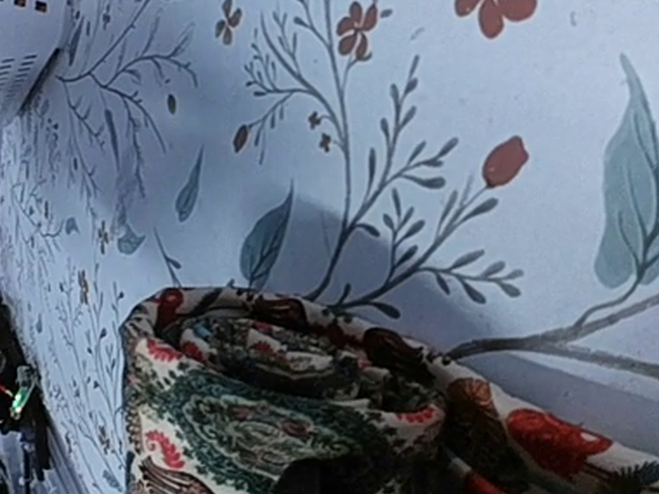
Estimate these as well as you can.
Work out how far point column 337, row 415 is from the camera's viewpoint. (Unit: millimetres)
89 millimetres.
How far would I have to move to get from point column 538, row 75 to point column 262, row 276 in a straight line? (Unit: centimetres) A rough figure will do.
9 centimetres.
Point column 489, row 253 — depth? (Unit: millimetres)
95 millimetres.
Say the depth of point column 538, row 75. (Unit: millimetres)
85 millimetres.
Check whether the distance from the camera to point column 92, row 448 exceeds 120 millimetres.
Yes.
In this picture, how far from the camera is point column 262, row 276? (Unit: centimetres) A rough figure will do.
15 centimetres.
